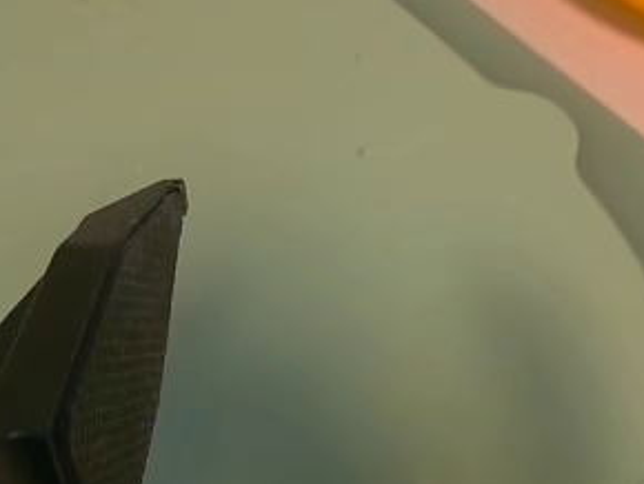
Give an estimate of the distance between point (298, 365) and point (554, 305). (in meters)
0.063 meters
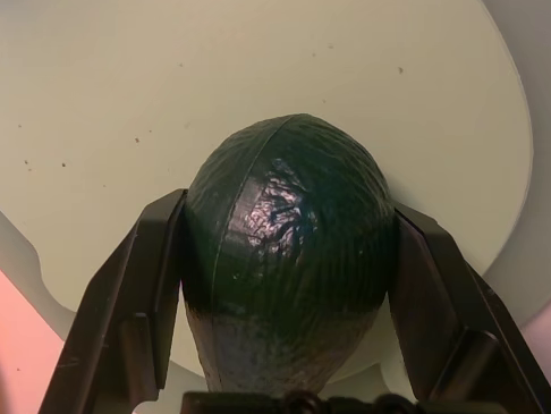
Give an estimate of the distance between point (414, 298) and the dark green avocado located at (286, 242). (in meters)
0.033 meters
